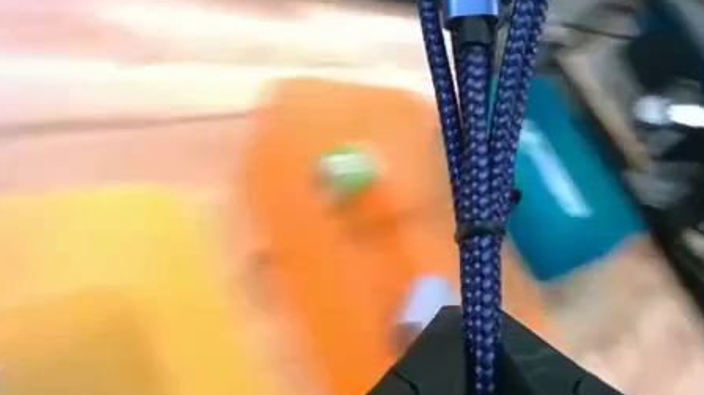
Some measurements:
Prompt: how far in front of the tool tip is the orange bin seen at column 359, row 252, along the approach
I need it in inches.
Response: About 9.0 in, forward only.

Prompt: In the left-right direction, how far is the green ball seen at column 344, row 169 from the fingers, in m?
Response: About 0.068 m left.

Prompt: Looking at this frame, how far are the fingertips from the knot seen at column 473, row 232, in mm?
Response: Looks like 34 mm.

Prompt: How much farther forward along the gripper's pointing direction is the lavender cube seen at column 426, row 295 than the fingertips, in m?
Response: 0.203 m or so.

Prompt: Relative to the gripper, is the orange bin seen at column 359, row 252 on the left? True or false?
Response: True.

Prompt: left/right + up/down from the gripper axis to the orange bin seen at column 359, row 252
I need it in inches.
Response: The gripper should go 2.2 in left and 2.8 in down.

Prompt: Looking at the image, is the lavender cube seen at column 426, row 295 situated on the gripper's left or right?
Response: Left, no doubt.

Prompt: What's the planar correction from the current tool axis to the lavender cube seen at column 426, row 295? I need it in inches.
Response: It's 0.4 in left and 3.6 in down.

